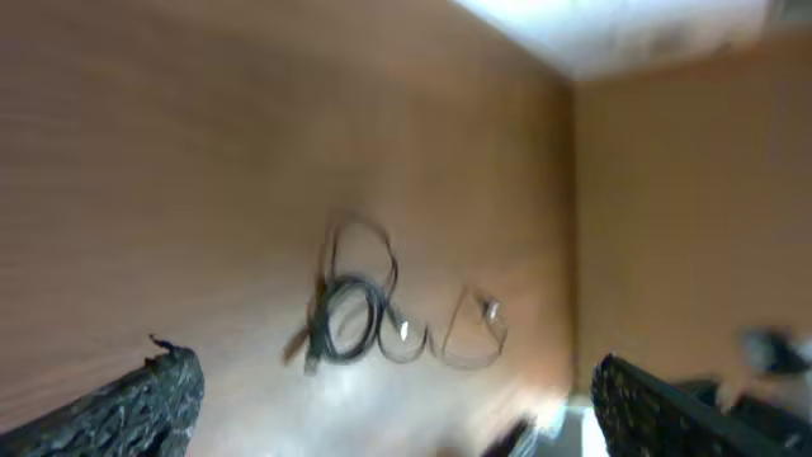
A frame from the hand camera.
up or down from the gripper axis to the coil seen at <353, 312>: Down.
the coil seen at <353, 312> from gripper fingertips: 0.362 m.
